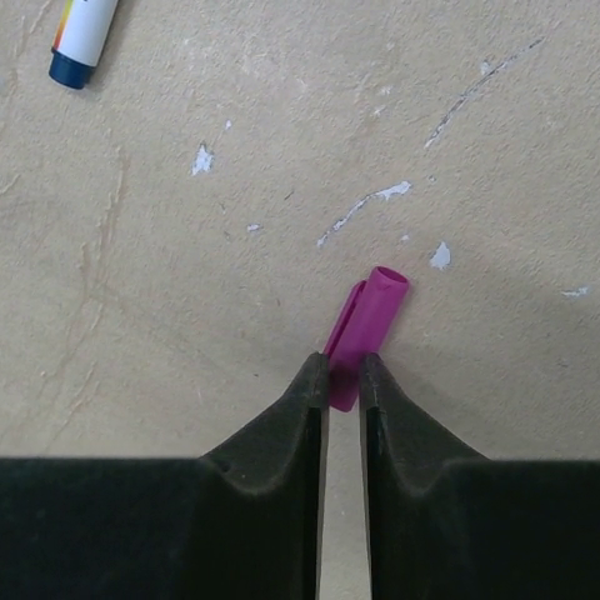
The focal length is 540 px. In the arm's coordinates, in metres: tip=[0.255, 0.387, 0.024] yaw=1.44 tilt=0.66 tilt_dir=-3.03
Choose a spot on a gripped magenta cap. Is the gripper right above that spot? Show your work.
Gripped magenta cap: at (368, 319)
Going straight down, the gripper lands at: (346, 360)
Offset right in the image ≈ 0.006 m
Offset up in the image ≈ 0.012 m
Image right, in the arm's axes = (cos(yaw), sin(yaw)) = (cos(1.44), sin(1.44)) = (0.130, 0.991)
Image up, in the arm's axes = (-sin(yaw), cos(yaw)) = (-0.991, 0.130)
Move = offset right × image right + offset up × image up = 0.006 × (0.130, 0.991) + 0.012 × (-0.991, 0.130) = (-0.011, 0.008) m
Target = tip + move = (0.255, 0.387) + (-0.011, 0.008) = (0.244, 0.395) m
Length of the move = √((-0.011)² + 0.008²) = 0.014 m
Lined up (within 0.02 m)? 0.014 < 0.02, so yes
